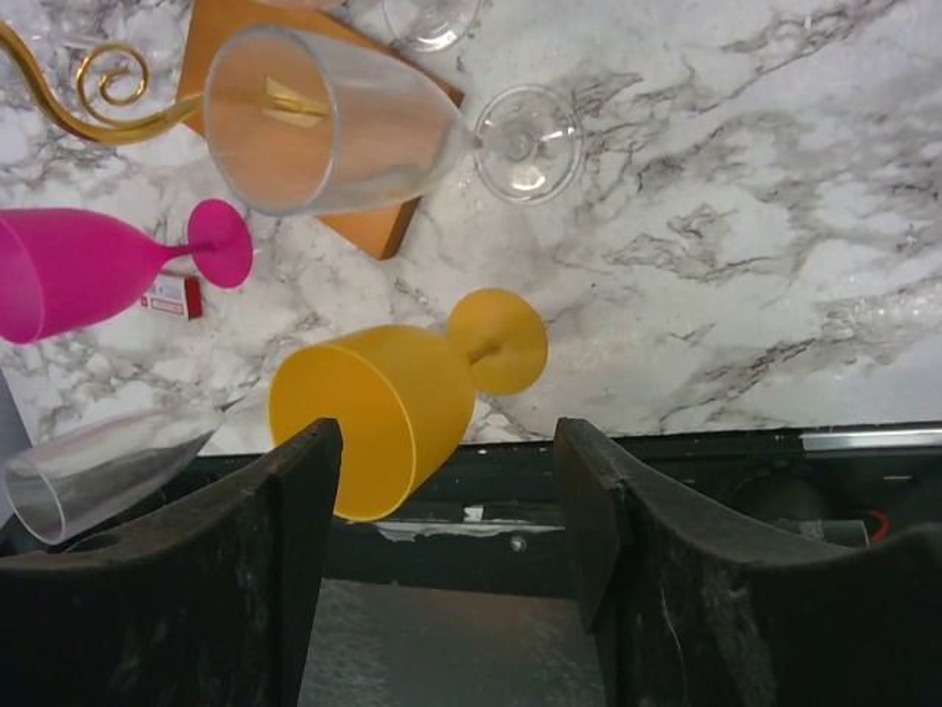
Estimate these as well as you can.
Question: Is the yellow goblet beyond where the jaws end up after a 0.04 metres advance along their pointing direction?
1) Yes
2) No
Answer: 1

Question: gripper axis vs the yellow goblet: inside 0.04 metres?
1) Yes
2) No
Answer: 2

